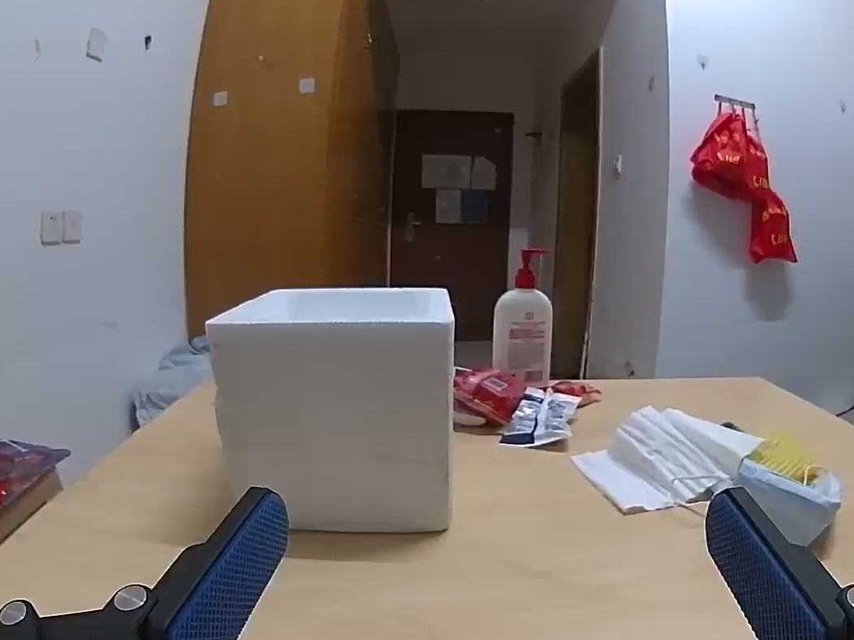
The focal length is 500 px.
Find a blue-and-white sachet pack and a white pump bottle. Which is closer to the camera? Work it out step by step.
Blue-and-white sachet pack: pixel (542, 418), depth ≈ 54.6 cm
White pump bottle: pixel (523, 330), depth ≈ 65.4 cm
Comparison: 54.6 < 65.4
Answer: blue-and-white sachet pack
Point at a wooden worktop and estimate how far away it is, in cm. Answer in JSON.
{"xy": [493, 632], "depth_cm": 25.4}
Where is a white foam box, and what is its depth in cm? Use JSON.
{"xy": [332, 406], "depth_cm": 32.0}
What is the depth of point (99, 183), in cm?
103.9
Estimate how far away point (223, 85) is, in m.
1.527
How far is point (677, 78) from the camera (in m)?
1.637
